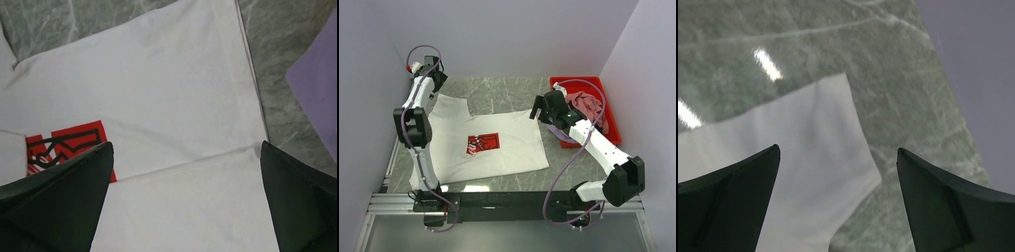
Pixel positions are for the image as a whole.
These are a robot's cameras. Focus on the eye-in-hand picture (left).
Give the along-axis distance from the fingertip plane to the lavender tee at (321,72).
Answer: 84mm
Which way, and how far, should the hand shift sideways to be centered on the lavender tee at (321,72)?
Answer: right: 110mm
